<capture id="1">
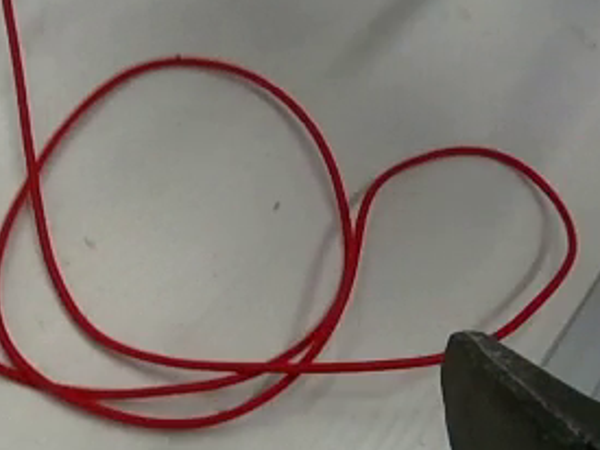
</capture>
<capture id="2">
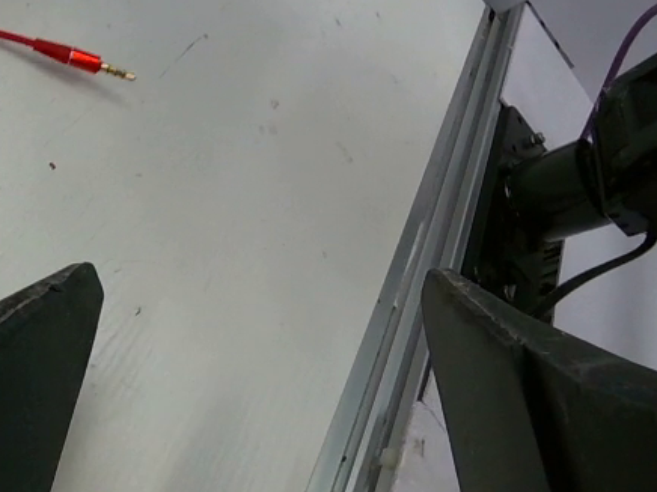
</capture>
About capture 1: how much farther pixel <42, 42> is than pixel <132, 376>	0.040 m
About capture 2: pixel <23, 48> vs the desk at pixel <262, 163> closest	Pixel <23, 48>
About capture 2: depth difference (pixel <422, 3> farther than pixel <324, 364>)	0.188 m
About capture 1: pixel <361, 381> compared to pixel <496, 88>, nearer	Pixel <361, 381>
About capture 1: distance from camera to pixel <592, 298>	0.308 m
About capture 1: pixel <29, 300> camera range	0.249 m
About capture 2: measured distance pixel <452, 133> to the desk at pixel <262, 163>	0.201 m
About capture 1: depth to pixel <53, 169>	0.269 m
